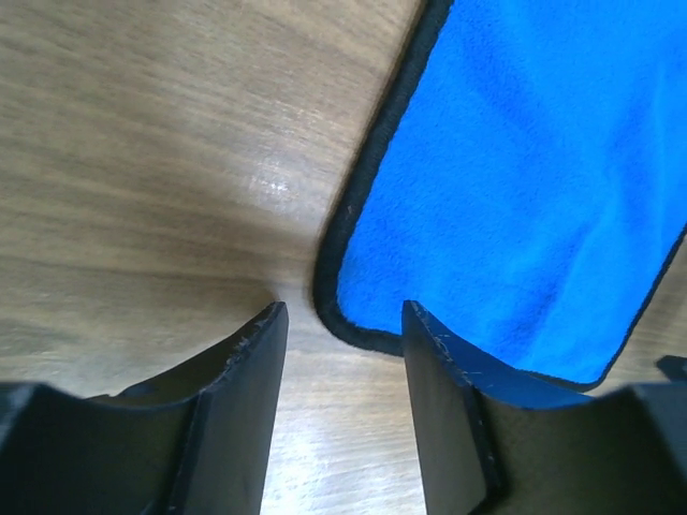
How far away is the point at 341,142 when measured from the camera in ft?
0.47

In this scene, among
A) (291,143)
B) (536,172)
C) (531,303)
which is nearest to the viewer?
(291,143)

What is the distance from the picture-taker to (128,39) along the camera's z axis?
0.338 feet

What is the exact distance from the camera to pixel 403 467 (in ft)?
0.74

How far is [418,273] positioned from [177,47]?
11.9cm

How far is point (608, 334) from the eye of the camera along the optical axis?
0.964ft

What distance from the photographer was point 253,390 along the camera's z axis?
98 mm

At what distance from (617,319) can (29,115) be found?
13.42 inches

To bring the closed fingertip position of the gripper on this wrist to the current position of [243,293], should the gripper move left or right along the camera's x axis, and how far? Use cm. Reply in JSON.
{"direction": "left", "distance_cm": 3.3}

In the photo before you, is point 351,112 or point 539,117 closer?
point 351,112

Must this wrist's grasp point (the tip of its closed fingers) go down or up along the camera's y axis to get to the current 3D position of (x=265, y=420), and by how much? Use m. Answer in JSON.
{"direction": "down", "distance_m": 0.027}

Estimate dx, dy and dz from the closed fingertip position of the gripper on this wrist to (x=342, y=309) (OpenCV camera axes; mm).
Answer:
(0, 4, 15)

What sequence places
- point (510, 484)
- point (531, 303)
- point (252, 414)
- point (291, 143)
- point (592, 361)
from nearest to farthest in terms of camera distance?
point (510, 484) < point (252, 414) < point (291, 143) < point (531, 303) < point (592, 361)

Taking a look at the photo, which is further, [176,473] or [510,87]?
[510,87]

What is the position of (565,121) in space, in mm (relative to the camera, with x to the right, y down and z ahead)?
(102, -61, 193)

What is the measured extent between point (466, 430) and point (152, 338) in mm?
102

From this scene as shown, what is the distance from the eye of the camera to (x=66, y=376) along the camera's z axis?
0.12 m

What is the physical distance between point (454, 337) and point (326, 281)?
6.3cm

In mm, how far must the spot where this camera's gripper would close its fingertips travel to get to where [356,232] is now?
27

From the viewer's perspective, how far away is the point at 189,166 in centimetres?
12.0

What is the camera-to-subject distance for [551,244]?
21.9 cm

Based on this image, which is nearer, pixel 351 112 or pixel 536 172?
pixel 351 112

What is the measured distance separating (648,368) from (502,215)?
296mm

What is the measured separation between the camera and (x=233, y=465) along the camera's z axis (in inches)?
3.19

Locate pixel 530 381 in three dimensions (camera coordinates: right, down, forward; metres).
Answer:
(0.034, 0.024, 0.077)

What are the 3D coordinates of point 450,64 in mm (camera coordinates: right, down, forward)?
(38, -69, 153)
